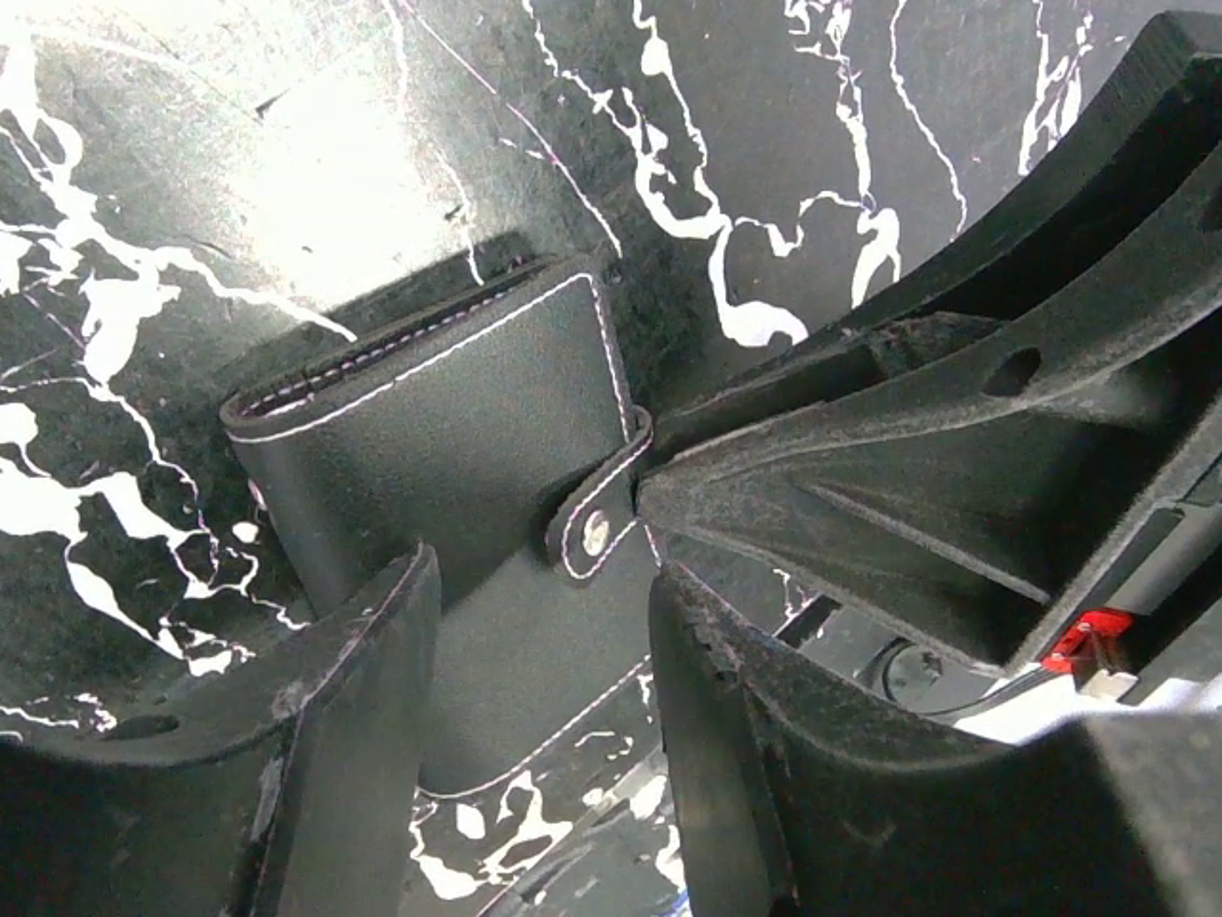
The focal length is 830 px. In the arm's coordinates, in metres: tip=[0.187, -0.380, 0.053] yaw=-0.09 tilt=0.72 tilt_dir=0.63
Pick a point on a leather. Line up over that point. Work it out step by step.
Leather: pixel (455, 438)
Where the gripper would land: (491, 527)
Offset right in the picture: about -0.008 m
Offset up in the picture: about 0.021 m
Picture right, in the arm's axes = (cos(yaw), sin(yaw)) = (cos(-0.09), sin(-0.09)) = (0.996, -0.090)
Picture up, in the arm's axes = (-sin(yaw), cos(yaw)) = (0.090, 0.996)
Move = offset right * picture right + offset up * picture up = -0.008 * (0.996, -0.090) + 0.021 * (0.090, 0.996) = (-0.006, 0.022) m
Goal = tip + move = (0.187, -0.380) + (-0.006, 0.022) = (0.181, -0.358) m
Distance to move = sqrt((-0.006)^2 + 0.022^2) = 0.023 m
Lined up before the move (within 0.02 m)? 0.023 >= 0.02, so no
